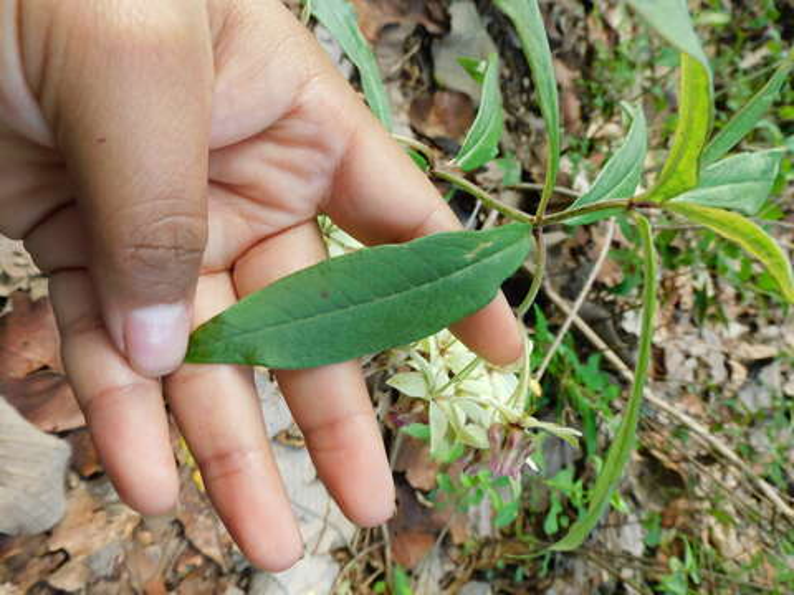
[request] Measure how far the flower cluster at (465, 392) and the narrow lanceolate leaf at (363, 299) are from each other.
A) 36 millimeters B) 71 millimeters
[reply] A)
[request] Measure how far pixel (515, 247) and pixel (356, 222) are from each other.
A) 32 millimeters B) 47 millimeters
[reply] B)
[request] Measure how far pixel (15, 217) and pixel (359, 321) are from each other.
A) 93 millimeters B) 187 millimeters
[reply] A)
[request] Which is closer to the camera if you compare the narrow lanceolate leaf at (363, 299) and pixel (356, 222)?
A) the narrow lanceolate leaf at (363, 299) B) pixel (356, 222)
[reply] A)
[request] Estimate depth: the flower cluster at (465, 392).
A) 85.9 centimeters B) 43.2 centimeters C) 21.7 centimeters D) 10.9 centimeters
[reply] C)
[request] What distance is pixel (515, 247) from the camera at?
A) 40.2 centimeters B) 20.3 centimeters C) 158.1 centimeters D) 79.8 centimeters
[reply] B)
